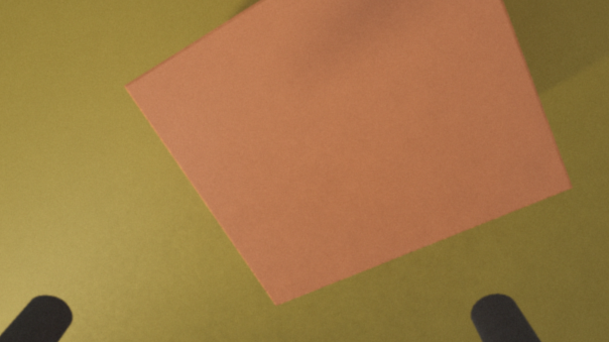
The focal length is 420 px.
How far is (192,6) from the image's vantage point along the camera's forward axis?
189 millimetres

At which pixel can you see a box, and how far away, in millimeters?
(353, 128), 126 millimeters

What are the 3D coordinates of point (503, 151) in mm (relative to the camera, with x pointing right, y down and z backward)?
(58, -6, -125)

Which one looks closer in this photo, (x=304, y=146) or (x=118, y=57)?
(x=304, y=146)

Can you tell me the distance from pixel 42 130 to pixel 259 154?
0.150 metres

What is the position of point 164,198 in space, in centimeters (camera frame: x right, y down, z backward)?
(-7.5, 1.5, -22.7)

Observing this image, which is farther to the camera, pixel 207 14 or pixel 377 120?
pixel 207 14

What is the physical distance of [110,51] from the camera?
0.654ft

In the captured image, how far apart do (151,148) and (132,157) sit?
0.47 inches

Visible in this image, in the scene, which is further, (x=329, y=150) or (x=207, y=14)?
(x=207, y=14)

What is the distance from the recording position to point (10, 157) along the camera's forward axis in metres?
0.226

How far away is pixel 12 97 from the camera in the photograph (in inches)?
8.37

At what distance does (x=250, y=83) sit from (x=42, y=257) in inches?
7.98

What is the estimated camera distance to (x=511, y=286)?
0.753ft

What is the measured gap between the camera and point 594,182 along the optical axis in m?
0.204

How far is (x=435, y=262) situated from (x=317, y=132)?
0.441 feet

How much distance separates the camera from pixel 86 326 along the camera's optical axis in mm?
267

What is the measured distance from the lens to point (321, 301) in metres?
0.244
